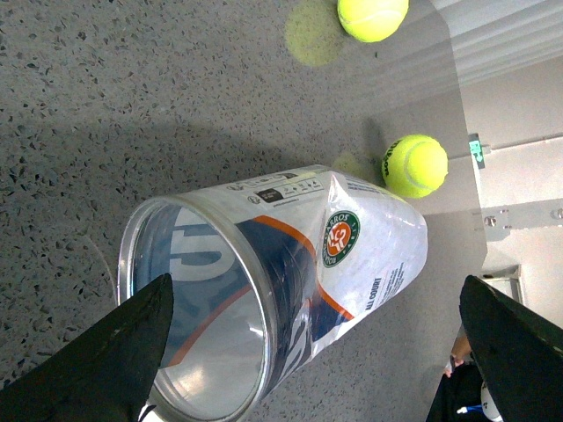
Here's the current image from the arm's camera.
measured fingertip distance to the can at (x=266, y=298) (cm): 1.4
